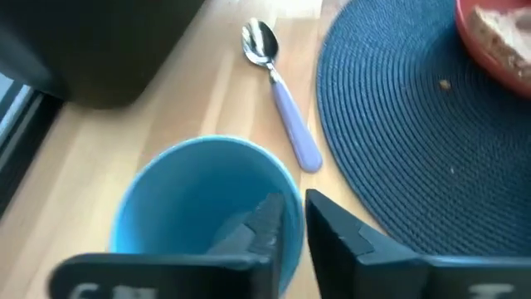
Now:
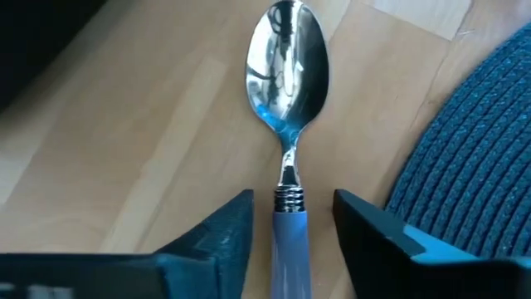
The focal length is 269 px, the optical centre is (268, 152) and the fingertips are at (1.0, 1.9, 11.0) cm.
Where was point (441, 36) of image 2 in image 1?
[314, 18]
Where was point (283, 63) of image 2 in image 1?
[256, 41]
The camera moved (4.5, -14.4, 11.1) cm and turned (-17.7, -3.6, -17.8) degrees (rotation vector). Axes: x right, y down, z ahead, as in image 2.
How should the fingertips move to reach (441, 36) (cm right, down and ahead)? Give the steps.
Same point in image 1: (314, 18)
Lens distortion: small
With the camera's turn undone = (314, 18) rotated by (17.7, 3.6, 17.8) degrees = (409, -81)
Shift in y = -81 - 36 = -117 px
Pixels from centre = -81 - 152 = -233 px
Depth = (focal length * move down - pixels from centre * move ahead) / shift = (269 * (-14.4) - (-233) * 11.1) / (-117) = (-3873.6 - (-2586.3)) / (-117) = -1287.3 / (-117) = 11.0 cm
Right of the camera = (x - centre x) * depth / focal length = (441 - 268) * 11.0 / 269 = 7.1 cm
Down from the camera = (y - centre y) * depth / focal length = (36 - 152) * 11.0 / 269 = -4.7 cm
Offset = (right, down, depth) - fingertips = (7.1, -4.7, 11.0) - (1.0, 1.9, 11.0) = (6.1, -6.6, 0.0) cm
Between the fingers? no
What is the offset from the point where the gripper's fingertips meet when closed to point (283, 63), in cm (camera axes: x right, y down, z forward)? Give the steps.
Same point in image 1: (256, 41)
Lens distortion: small
With the camera's turn undone = (256, 41) rotated by (17.7, 3.6, 17.8) degrees = (329, -69)
Shift in y = -69 - 63 = -132 px
Pixels from centre = -69 - 152 = -221 px
Depth = (focal length * move down - pixels from centre * move ahead) / shift = (269 * (-14.4) - (-221) * 11.1) / (-132) = (-3873.6 - (-2453.1)) / (-132) = -1420.5 / (-132) = 10.8 cm
Right of the camera = (x - centre x) * depth / focal length = (283 - 268) * 10.8 / 269 = 0.6 cm
Down from the camera = (y - centre y) * depth / focal length = (63 - 152) * 10.8 / 269 = -3.6 cm
Offset = (right, down, depth) - fingertips = (0.6, -3.6, 10.8) - (1.0, 1.9, 11.0) = (-0.4, -5.5, -0.2) cm
Between the fingers? no
